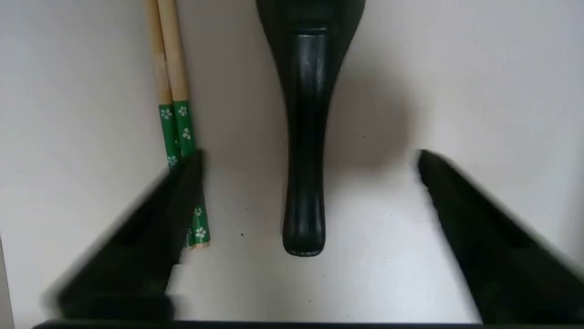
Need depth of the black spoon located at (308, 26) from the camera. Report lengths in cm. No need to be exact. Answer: The camera sees the black spoon located at (308, 26) at a depth of 12cm.
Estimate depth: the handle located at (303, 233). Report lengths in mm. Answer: In this image, the depth of the handle located at (303, 233) is roughly 150mm.
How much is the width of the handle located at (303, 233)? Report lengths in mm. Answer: Width-wise, the handle located at (303, 233) comes in at 17mm.
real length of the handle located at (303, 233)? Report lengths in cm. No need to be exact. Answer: At its longest, the handle located at (303, 233) measures roughly 11cm.
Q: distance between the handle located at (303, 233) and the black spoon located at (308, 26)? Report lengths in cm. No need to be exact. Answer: The handle located at (303, 233) and the black spoon located at (308, 26) are 10cm apart.
